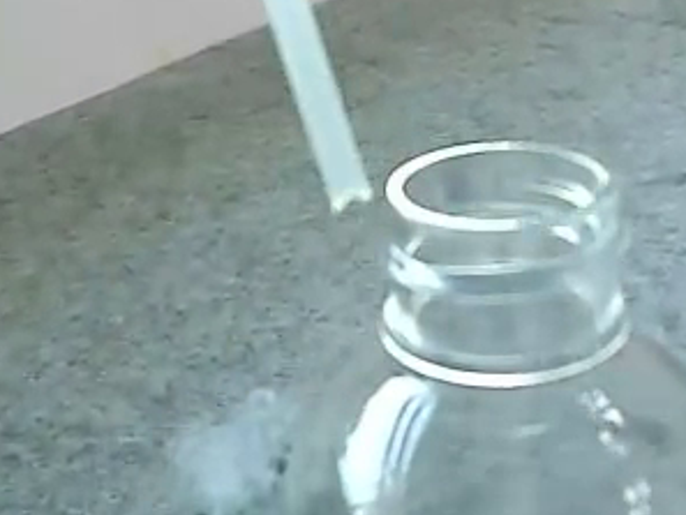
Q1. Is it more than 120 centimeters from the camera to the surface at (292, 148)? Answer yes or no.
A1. no

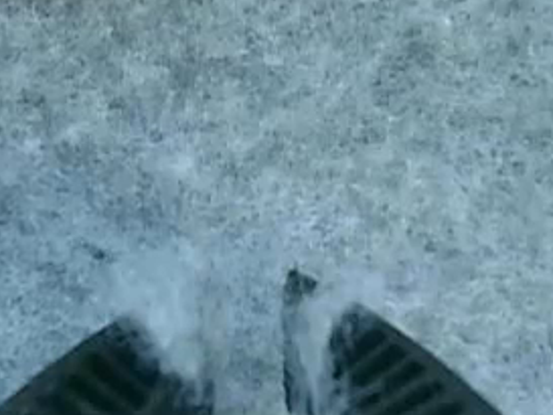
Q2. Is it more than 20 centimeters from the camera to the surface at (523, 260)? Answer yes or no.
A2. no

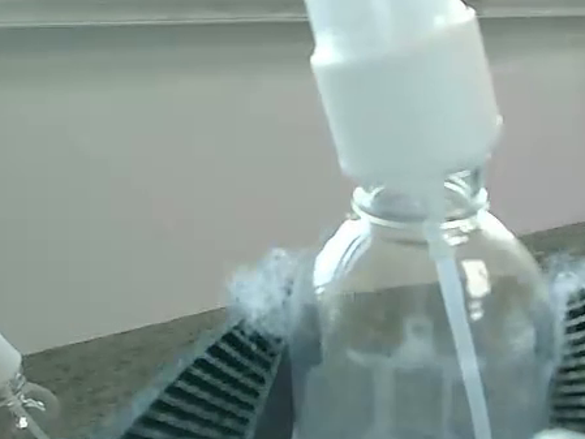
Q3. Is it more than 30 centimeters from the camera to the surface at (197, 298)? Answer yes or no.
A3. yes

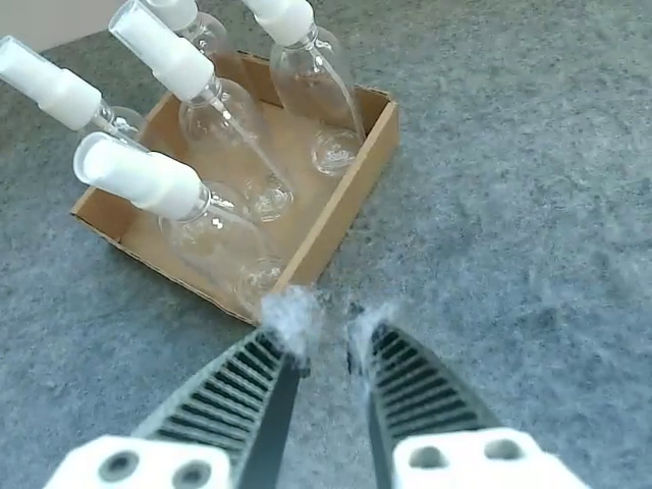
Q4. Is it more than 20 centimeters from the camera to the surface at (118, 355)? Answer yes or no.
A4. yes

